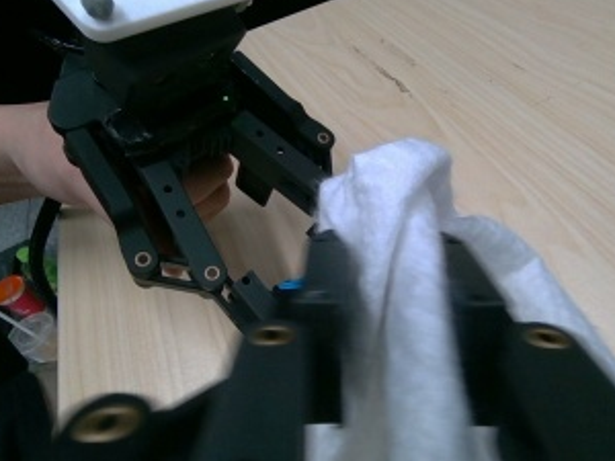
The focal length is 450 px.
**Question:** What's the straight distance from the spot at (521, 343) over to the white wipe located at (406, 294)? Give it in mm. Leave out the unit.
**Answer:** 22

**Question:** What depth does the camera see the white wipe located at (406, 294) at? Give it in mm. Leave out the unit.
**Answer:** 79

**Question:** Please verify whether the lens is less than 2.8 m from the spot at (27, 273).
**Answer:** yes

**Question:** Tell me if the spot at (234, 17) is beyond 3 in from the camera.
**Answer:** yes

